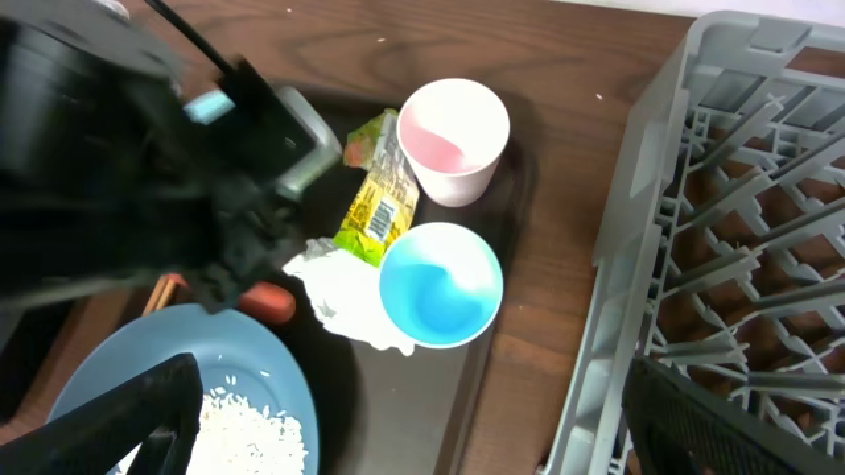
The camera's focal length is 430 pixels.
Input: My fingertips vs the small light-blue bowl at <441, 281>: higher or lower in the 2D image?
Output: lower
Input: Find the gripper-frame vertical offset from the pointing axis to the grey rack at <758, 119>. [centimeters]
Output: 2.5 up
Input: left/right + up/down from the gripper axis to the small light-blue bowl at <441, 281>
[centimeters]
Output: 1.7 right / 9.9 down
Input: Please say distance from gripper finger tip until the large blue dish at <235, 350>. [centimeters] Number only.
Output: 28.0
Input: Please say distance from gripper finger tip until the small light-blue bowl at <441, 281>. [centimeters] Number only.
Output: 23.7
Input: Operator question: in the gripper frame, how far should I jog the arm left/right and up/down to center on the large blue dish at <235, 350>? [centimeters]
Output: 14.3 left / 14.7 down
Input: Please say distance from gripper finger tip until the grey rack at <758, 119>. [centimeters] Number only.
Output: 30.5
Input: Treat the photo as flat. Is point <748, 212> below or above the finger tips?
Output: above
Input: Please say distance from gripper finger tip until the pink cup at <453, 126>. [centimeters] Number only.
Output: 26.0
